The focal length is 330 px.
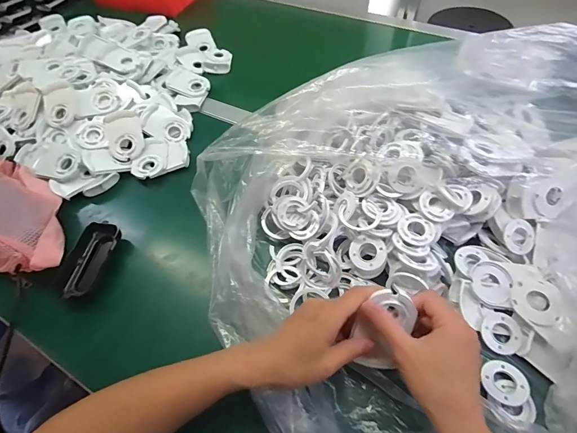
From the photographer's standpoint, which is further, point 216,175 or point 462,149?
point 216,175

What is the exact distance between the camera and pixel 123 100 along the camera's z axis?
608mm

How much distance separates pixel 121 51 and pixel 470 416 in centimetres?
77.7

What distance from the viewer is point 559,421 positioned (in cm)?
31.1

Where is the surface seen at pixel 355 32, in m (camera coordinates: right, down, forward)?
(0.245, -0.666, 1.201)

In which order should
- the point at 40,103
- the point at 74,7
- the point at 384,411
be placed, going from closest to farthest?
the point at 384,411 < the point at 40,103 < the point at 74,7

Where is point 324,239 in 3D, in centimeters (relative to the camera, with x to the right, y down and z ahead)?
(4.4, 2.9, 40.5)

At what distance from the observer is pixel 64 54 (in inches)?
27.30

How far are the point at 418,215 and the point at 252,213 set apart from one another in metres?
0.213

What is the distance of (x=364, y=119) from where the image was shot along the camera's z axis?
0.459m

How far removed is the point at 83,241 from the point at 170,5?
697 mm

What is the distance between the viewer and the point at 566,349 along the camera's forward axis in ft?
1.098

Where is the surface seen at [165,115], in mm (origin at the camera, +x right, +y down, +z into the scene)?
(-217, -178, 587)

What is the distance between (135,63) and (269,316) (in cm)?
56.4

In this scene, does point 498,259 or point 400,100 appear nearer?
point 498,259

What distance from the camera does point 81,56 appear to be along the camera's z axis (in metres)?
0.669

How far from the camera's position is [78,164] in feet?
1.730

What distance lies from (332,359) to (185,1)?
0.942m

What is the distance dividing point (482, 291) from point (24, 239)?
1.884 feet

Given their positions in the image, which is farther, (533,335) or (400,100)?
(400,100)

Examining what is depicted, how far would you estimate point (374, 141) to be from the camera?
1.474 ft

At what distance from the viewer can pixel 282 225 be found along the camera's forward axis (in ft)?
1.446

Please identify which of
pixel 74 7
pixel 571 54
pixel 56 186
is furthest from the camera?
pixel 74 7
